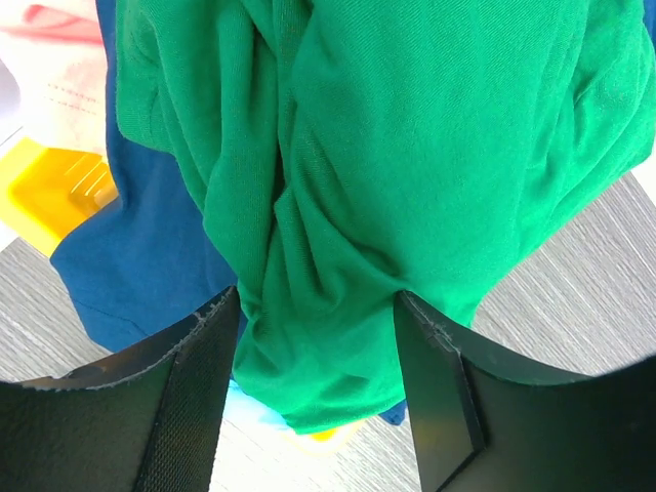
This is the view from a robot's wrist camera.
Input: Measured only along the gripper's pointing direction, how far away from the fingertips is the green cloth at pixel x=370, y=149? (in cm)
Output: 1.5 cm ahead.
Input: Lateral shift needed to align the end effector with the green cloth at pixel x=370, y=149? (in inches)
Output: Probably 0.6 in right.
